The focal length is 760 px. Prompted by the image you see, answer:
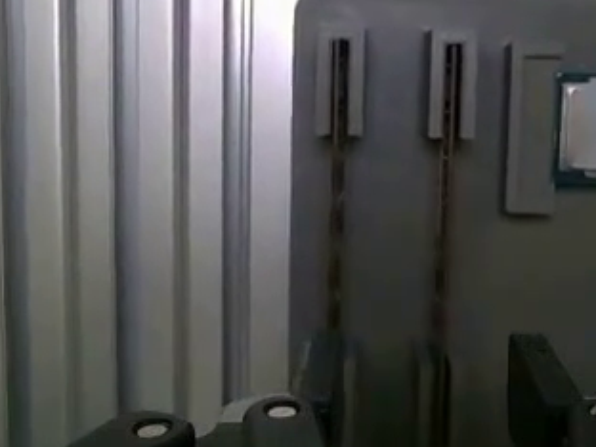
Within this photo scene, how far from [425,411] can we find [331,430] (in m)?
0.143

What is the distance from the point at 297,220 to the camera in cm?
26.4

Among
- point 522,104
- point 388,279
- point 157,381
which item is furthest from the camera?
point 157,381

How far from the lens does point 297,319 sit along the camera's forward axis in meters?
0.270

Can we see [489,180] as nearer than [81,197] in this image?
Yes

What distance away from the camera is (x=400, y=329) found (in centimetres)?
26.6

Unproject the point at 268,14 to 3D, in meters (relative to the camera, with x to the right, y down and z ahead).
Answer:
(-0.010, -0.072, 0.258)

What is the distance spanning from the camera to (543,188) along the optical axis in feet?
0.807

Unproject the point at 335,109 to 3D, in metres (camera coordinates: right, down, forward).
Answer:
(0.012, -0.036, 0.239)

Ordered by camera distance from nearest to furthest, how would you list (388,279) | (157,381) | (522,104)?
(522,104) < (388,279) < (157,381)

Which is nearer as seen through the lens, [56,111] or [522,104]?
[522,104]

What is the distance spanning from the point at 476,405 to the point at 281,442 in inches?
7.05

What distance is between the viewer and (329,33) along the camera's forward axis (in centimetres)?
23.4

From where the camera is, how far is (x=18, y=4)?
0.266 meters

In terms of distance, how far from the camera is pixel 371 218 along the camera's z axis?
26.0 centimetres

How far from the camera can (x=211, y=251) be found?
275mm

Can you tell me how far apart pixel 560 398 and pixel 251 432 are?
0.166 feet

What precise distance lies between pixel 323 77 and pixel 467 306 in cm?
9.5

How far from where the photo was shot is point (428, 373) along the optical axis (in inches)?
10.35

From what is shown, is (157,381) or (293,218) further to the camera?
(157,381)

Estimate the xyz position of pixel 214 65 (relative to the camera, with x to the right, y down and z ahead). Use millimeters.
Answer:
(-29, -55, 263)

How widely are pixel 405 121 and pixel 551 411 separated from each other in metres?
0.148

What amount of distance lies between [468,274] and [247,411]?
6.20 inches
